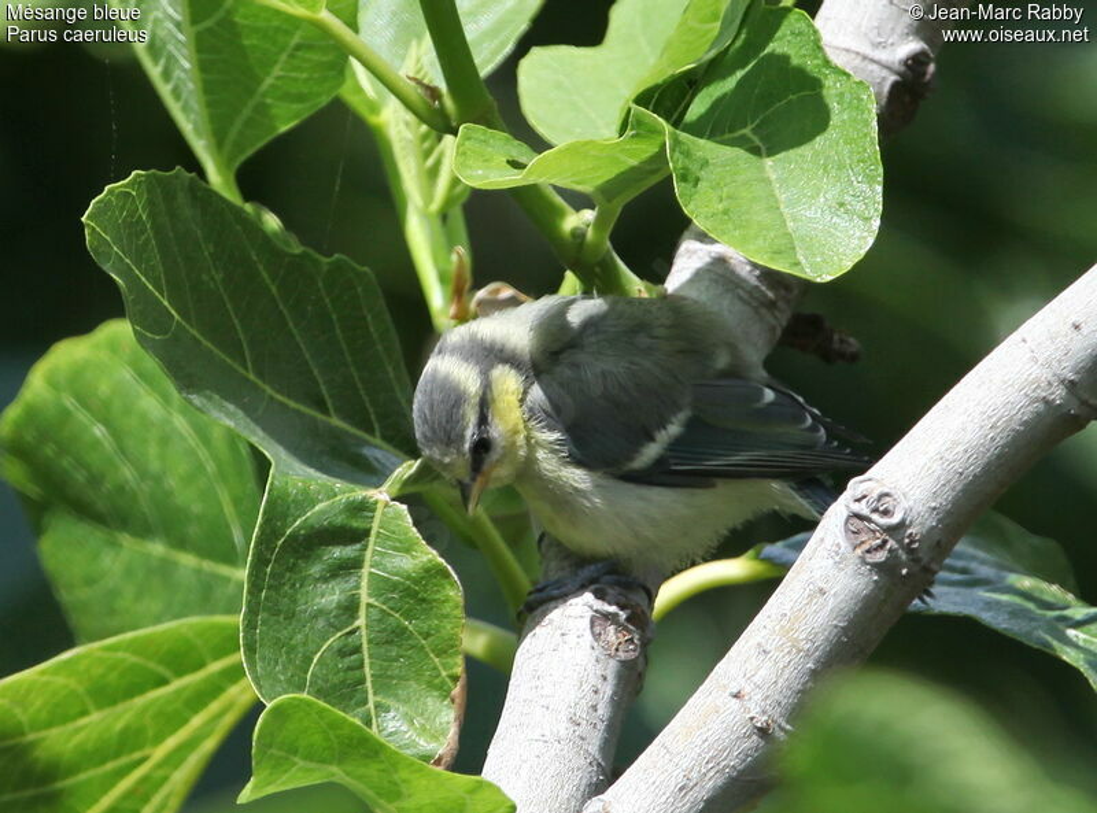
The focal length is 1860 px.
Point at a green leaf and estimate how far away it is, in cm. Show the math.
Pixel: (257, 326)
Edge pixels: (103, 192), (399, 453)
Apparent size = √((399 − 103)² + (453 − 192)²) = 395 px
Actual size ≈ 7.7 cm
Distance from the camera = focal length × actual size / apparent size = 1860 × 7.7 / 395 = 36.3 cm
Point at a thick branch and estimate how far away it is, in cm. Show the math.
Pixel: (587, 624)
Edge pixels: (521, 809), (743, 262)
Apparent size = √((743 − 521)² + (809 − 262)²) = 590 px
Actual size ≈ 10.2 cm
Distance from the camera = focal length × actual size / apparent size = 1860 × 10.2 / 590 = 32.2 cm
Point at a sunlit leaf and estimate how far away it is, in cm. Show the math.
Pixel: (567, 161)
Edge pixels: (454, 163), (665, 161)
Apparent size = √((665 − 454)² + (163 − 161)²) = 211 px
Actual size ≈ 3.6 cm
Distance from the camera = focal length × actual size / apparent size = 1860 × 3.6 / 211 = 31.7 cm
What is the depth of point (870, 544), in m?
0.28
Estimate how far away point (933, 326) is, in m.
0.50
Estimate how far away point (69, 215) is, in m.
0.50
